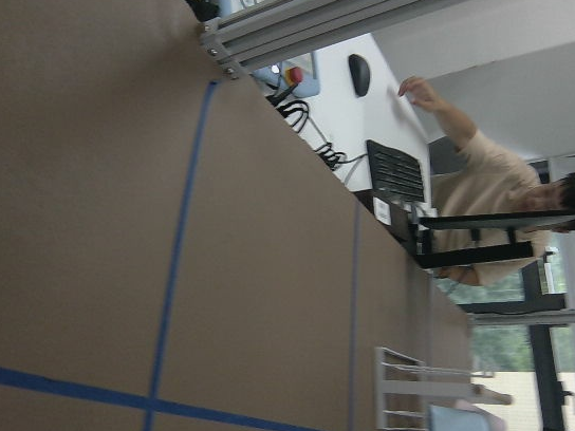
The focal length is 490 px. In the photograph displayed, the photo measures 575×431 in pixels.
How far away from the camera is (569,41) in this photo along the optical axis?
205.2 centimetres

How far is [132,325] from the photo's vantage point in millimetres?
396

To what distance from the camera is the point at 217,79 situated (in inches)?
20.98

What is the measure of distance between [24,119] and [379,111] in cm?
91.2

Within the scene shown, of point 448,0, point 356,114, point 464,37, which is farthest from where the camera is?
point 464,37

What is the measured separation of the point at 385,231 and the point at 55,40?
57.5 centimetres

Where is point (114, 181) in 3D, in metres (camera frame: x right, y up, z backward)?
(-0.141, 0.028, -0.407)

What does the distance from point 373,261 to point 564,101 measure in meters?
2.122

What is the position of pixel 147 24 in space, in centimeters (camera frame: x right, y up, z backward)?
(-13.1, 17.8, -46.6)

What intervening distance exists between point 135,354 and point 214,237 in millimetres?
139

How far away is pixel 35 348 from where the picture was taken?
0.332 meters

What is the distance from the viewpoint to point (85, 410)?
352 mm

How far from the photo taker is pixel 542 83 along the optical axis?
228.5 centimetres

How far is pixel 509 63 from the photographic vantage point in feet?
7.221

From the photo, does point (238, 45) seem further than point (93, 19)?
Yes

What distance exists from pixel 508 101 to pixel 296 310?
88.33 inches

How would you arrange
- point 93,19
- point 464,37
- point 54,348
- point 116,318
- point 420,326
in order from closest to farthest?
point 54,348 < point 116,318 < point 93,19 < point 420,326 < point 464,37

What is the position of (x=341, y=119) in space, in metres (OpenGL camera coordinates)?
(0.109, 0.191, -0.982)

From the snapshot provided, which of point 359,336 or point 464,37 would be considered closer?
point 359,336

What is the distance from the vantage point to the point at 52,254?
1.159 ft

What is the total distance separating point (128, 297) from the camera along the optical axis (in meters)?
0.397

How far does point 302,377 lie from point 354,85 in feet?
2.269
